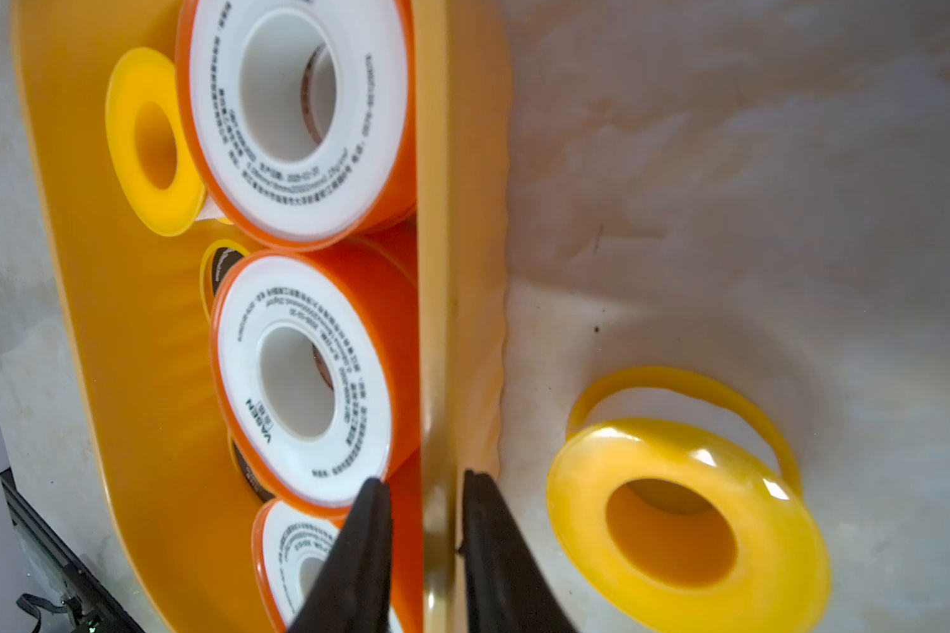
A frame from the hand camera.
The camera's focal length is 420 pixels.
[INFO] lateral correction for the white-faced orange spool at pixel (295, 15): left
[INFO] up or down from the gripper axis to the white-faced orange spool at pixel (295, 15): up
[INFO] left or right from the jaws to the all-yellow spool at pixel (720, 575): right
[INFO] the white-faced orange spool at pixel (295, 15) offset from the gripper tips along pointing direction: 0.05 m
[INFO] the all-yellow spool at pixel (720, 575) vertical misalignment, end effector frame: 0.02 m down
